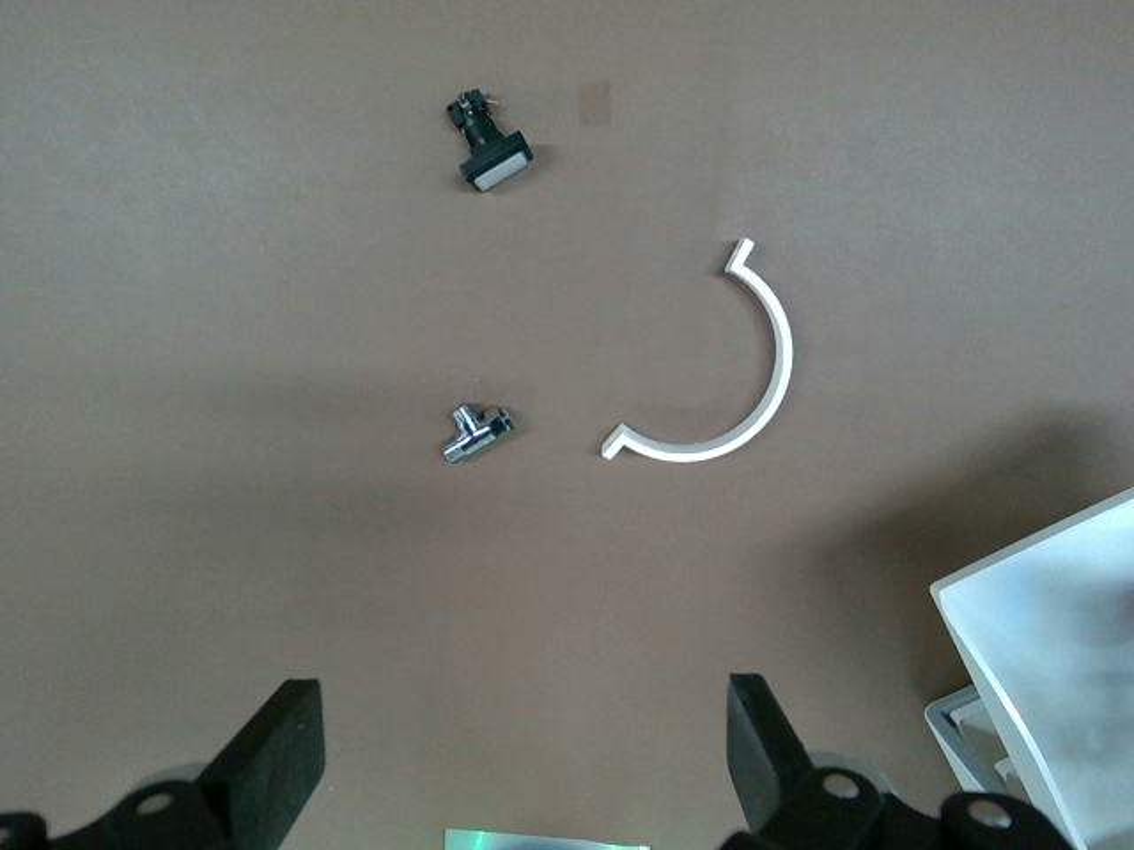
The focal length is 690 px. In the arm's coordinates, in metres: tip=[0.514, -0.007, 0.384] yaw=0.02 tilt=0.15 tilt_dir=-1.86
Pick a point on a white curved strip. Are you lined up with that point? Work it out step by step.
White curved strip: at (624, 438)
Where the gripper would land: (581, 397)
Offset right in the image ≈ 0.032 m
Offset up in the image ≈ -0.029 m
Image right, in the arm's axes = (cos(yaw), sin(yaw)) = (cos(0.02), sin(0.02)) = (1.000, 0.020)
Image up, in the arm's axes = (-sin(yaw), cos(yaw)) = (-0.020, 1.000)
Move = offset right × image right + offset up × image up = 0.032 × (1.000, 0.020) + (-0.029) × (-0.020, 1.000) = (0.033, -0.028) m
Target = tip + move = (0.514, -0.007) + (0.033, -0.028) = (0.547, -0.035) m
Length of the move = √(0.033² + (-0.028)²) = 0.043 m
Lined up (within 0.02 m)? 0.043 ≥ 0.02, so no
